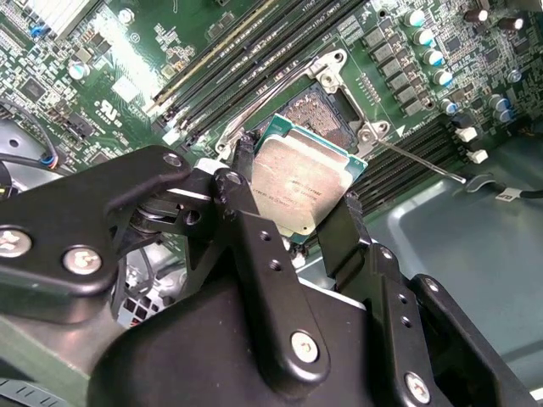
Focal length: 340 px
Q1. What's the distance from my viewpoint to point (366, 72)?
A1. roughly 20.6cm

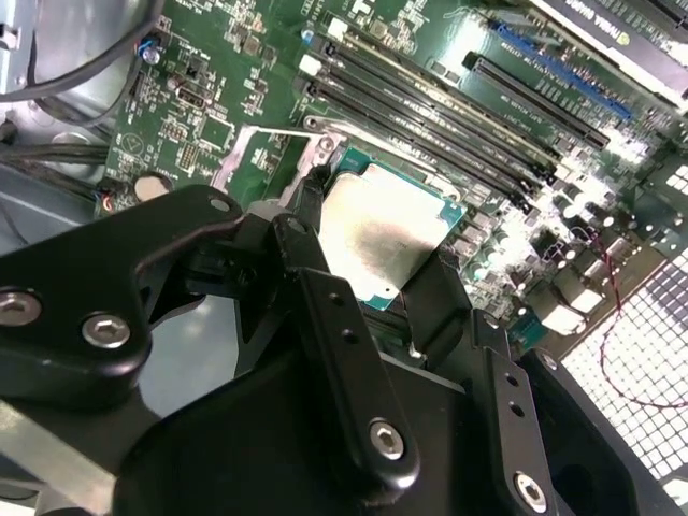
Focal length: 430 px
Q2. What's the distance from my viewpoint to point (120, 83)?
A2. roughly 23.5cm

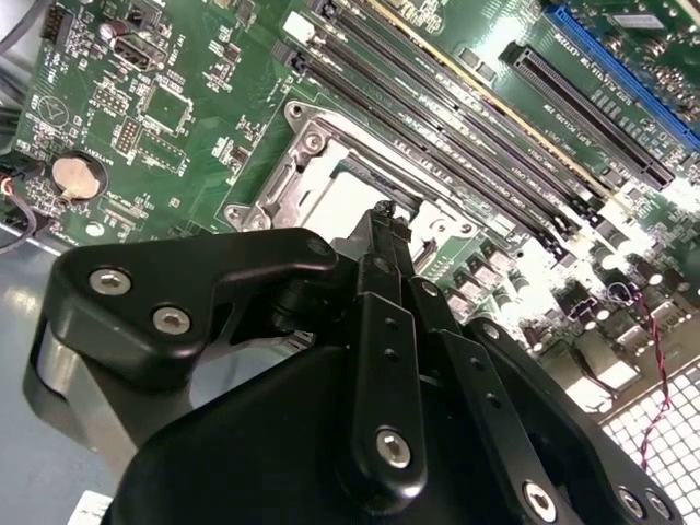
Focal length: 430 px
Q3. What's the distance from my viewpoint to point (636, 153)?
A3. roughly 17.6cm

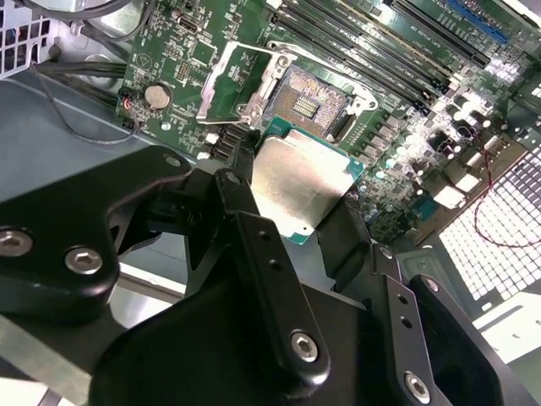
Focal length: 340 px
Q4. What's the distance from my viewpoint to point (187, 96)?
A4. roughly 27.9cm

